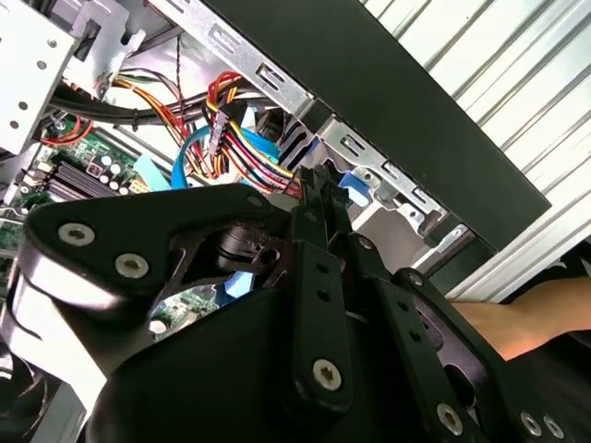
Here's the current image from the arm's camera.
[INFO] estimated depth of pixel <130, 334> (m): 0.070
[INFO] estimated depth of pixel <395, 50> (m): 0.143
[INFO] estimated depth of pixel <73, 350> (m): 0.066
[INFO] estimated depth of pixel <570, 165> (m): 0.372
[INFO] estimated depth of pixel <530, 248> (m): 0.426
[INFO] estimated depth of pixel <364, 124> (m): 0.158
